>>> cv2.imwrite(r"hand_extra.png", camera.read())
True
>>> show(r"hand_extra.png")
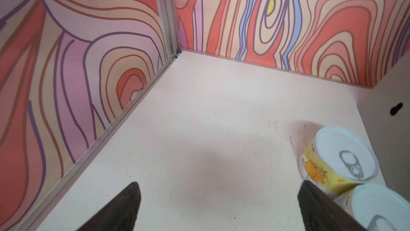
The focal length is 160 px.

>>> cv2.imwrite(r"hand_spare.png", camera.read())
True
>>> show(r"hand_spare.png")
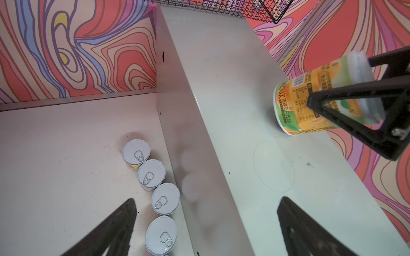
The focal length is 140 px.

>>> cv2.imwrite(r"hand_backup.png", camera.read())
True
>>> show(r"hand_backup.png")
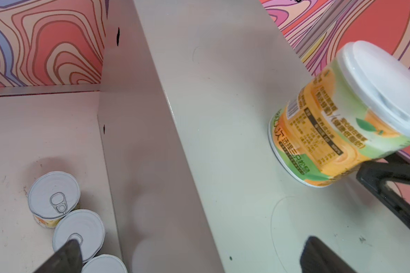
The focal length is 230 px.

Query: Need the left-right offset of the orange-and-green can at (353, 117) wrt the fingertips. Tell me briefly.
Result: Best guess: 0.108 metres right.
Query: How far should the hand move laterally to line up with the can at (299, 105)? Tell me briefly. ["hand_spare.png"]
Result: 0.115 metres right, approximately.
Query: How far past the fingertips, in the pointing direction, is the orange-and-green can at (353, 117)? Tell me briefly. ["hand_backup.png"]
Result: About 0.074 metres, forward only.
